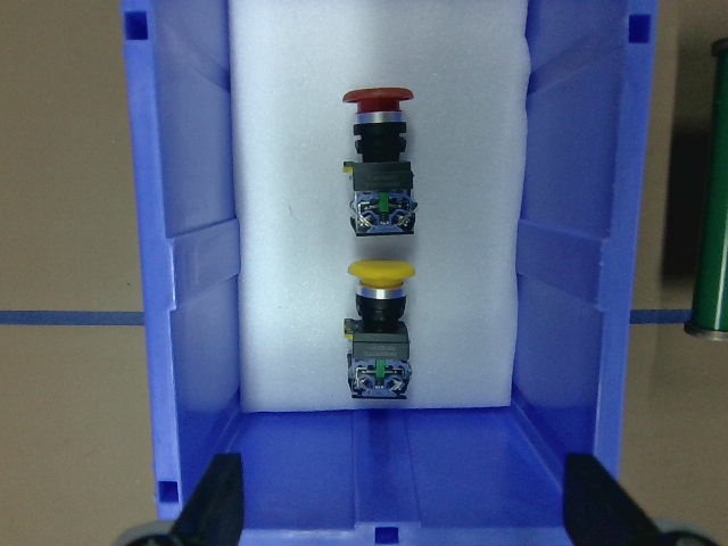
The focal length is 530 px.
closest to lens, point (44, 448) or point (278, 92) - Point (278, 92).
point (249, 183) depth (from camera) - 31.4 cm.
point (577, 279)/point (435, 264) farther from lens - Point (435, 264).
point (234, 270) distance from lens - 30.9 cm.
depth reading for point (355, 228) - 29.2 cm.
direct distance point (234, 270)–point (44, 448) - 20.2 cm.
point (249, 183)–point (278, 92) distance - 5.5 cm.
